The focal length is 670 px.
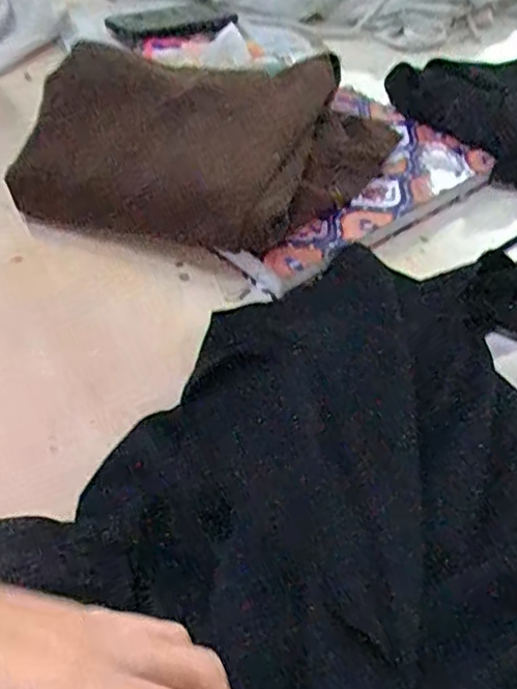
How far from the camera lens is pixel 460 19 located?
88.9cm

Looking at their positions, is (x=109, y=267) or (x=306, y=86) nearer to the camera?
(x=109, y=267)

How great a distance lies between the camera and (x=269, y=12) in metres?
0.88

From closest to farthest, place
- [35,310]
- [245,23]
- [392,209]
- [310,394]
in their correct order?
[310,394]
[35,310]
[392,209]
[245,23]

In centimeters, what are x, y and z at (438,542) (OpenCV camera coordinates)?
(9.9, 10.9, 36.8)

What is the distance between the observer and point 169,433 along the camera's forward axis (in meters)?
0.40

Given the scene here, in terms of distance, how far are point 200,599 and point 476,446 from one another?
0.607 feet

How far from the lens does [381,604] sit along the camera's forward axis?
1.149 ft

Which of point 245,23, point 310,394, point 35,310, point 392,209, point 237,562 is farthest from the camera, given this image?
point 245,23

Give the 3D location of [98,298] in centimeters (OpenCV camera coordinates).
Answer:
(-11.9, -3.4, 49.8)

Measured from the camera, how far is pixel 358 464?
383mm

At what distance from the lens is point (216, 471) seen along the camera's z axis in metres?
0.38

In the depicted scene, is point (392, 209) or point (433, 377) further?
point (392, 209)

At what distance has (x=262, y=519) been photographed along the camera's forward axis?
36.5cm

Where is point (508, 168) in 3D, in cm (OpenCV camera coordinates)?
(23.9, -16.9, 65.2)

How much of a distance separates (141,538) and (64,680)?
0.16m

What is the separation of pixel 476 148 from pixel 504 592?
1.469 feet

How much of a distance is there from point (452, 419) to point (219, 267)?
0.22m

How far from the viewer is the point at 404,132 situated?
668mm

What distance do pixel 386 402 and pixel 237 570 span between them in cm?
13.4

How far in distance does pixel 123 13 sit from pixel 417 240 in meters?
0.52

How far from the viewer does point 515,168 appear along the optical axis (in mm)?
650
